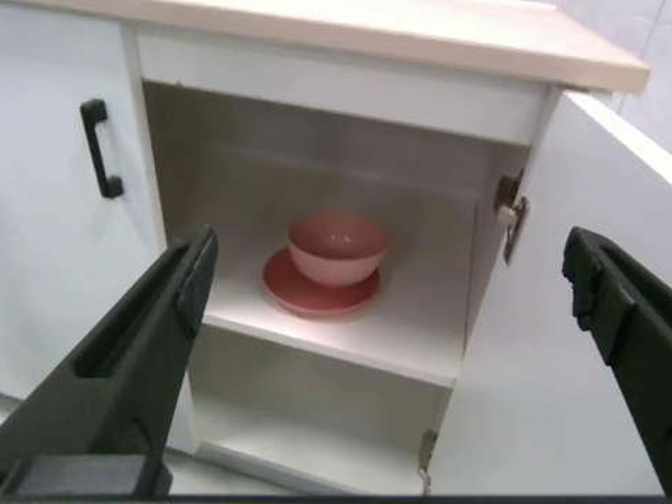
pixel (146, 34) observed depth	39.4 cm
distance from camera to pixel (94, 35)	40.5 cm
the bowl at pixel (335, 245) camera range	68.1 cm
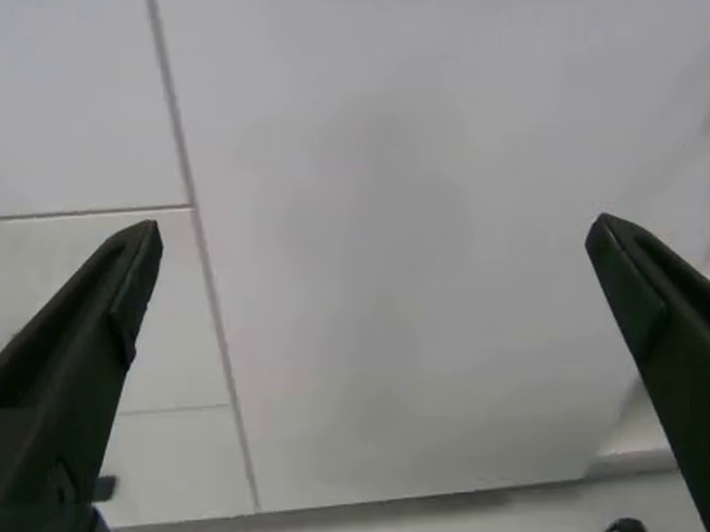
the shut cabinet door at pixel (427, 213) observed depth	37.6 cm
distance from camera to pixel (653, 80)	33.9 cm
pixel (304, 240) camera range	37.7 cm
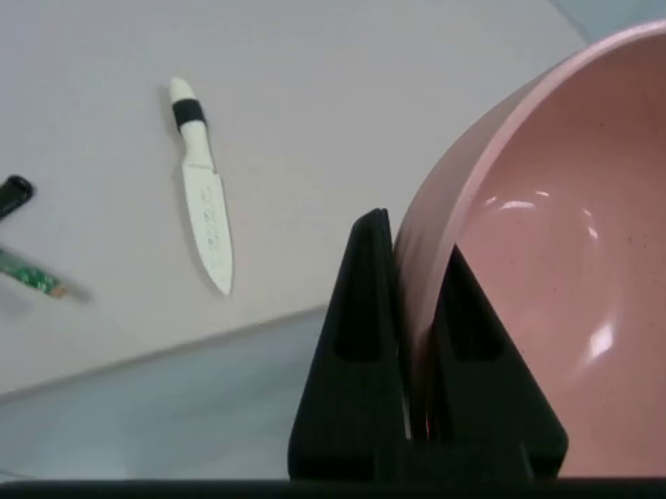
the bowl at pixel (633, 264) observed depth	15.3 cm
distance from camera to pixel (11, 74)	30.2 cm
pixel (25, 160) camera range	27.3 cm
